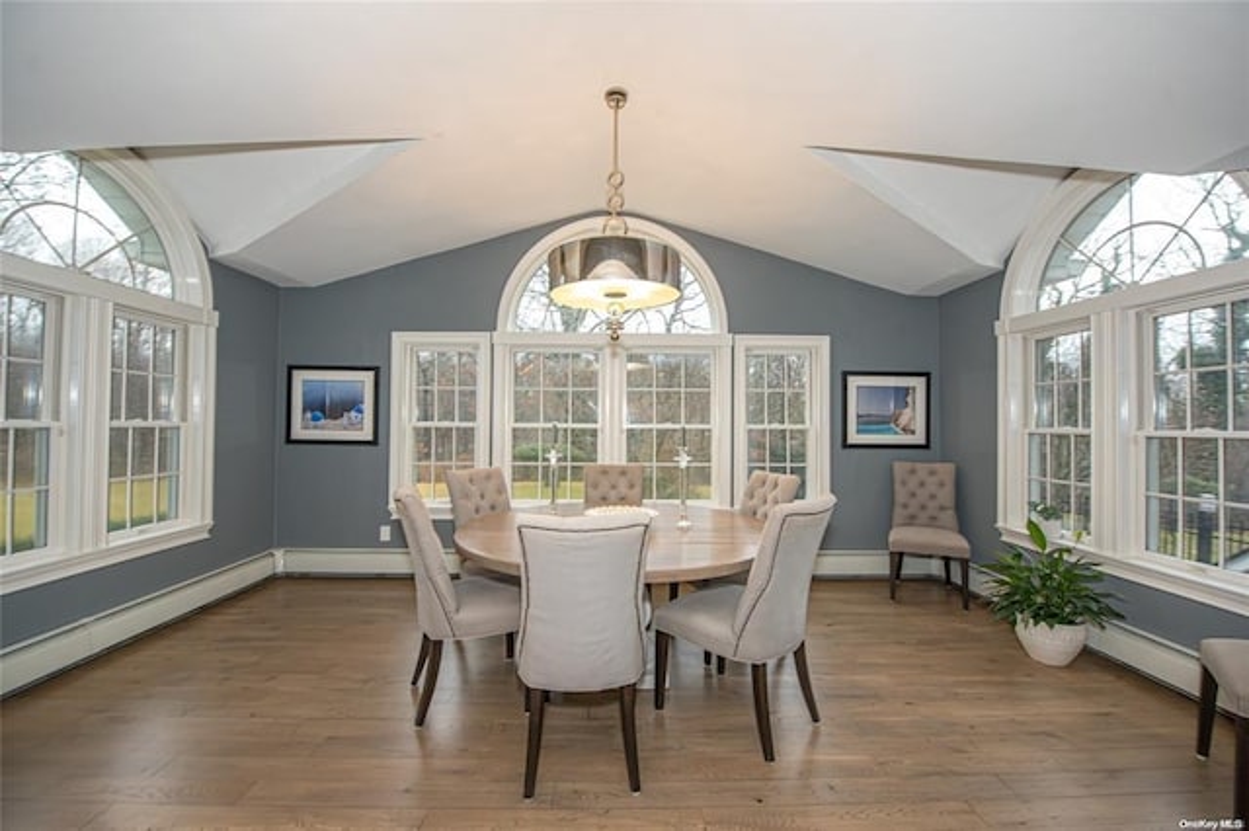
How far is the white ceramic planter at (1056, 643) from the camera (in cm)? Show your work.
Opposite edges: (1014, 631), (1087, 638)
True size ≈ 38.5 cm
Size in pixels = sqrt((1087 - 1014)^2 + (638 - 631)^2) = 73 px
Focal length ≈ 570 px
Depth = focal length * true size / size in pixels = 570 * 38.5 / 73 = 300.6 cm
